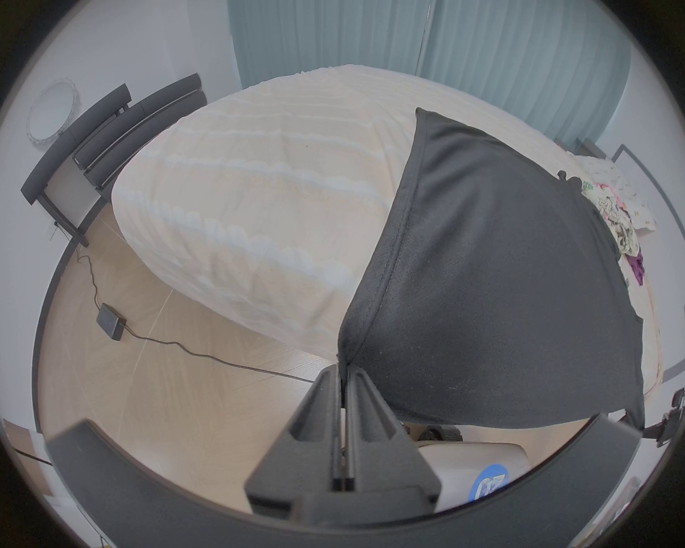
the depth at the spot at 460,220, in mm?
132 millimetres
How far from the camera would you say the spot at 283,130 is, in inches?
7.9 inches
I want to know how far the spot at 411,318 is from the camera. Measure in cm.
11.2 centimetres
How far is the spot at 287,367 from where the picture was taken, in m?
0.455 metres
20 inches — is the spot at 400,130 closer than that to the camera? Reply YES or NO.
YES
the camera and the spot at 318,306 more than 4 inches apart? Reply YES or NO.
YES
